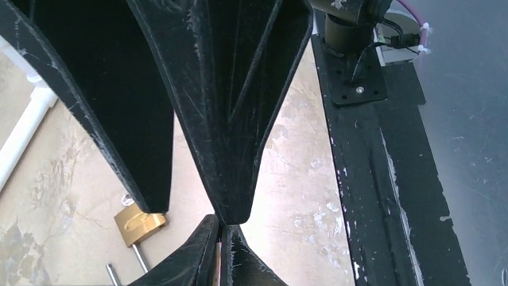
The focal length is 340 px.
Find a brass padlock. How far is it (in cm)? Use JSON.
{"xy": [139, 225], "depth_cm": 41.7}
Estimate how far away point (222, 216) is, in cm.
11.4
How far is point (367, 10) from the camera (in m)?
0.370
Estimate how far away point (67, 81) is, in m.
0.103
